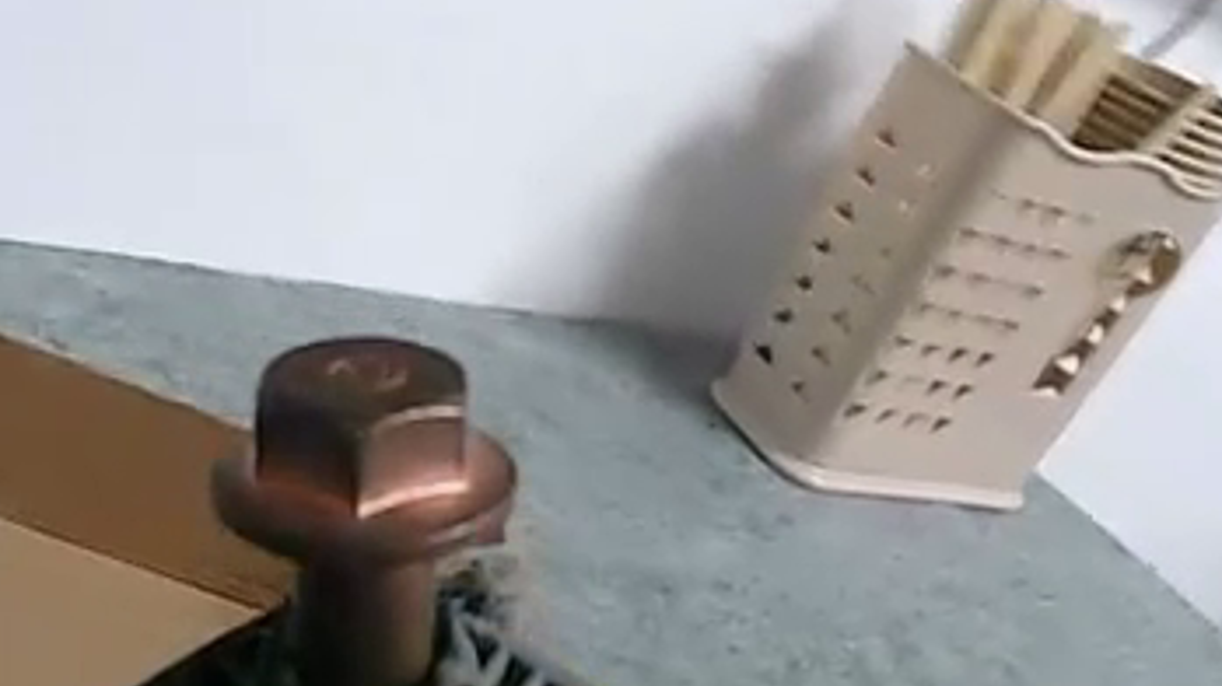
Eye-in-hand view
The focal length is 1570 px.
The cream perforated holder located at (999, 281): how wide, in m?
0.149 metres
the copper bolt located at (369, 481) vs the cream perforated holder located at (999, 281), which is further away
the cream perforated holder
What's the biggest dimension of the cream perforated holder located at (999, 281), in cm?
22.8 centimetres
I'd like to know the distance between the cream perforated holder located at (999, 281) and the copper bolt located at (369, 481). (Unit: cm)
56.3 centimetres
